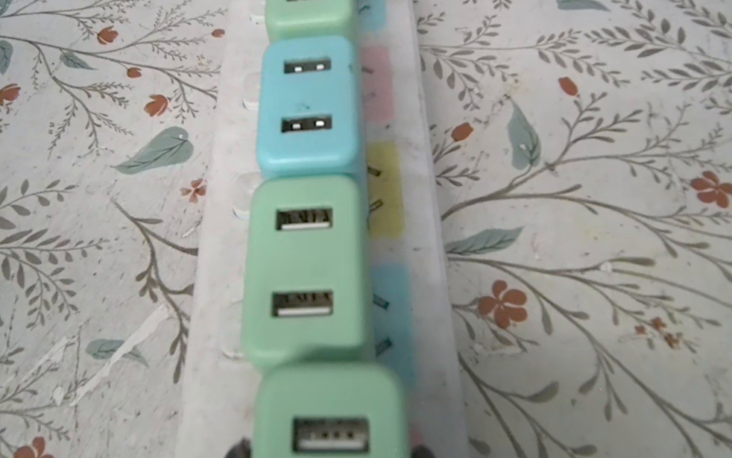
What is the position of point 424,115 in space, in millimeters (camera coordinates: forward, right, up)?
(176, 20, 38)

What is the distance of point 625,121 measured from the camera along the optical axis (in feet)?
0.678

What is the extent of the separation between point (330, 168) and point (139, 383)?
0.355ft

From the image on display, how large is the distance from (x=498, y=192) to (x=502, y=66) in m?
0.060

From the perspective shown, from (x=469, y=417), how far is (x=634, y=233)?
0.285 feet

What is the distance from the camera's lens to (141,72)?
0.752 feet

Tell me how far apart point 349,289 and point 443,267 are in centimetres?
5.7

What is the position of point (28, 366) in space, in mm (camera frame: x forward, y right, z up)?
(175, -121, -45)

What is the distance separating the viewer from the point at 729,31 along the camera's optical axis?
224 millimetres

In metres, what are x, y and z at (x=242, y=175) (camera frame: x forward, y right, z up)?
(0.167, -0.043, 0.017)

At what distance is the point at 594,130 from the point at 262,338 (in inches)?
6.48

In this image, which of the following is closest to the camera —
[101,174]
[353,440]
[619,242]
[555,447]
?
[353,440]

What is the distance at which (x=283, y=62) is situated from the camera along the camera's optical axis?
0.129 meters

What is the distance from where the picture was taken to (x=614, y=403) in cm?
16.5

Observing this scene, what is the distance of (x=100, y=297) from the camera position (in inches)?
7.26

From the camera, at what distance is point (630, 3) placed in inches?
9.16

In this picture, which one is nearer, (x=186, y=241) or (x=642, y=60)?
(x=186, y=241)

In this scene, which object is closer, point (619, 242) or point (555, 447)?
point (555, 447)

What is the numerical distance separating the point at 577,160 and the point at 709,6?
4.10 inches

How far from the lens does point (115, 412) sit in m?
0.168

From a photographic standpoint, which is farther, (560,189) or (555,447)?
(560,189)

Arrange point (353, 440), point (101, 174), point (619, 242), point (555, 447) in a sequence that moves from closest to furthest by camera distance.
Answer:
point (353, 440) → point (555, 447) → point (619, 242) → point (101, 174)

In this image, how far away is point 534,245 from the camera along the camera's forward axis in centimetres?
18.7
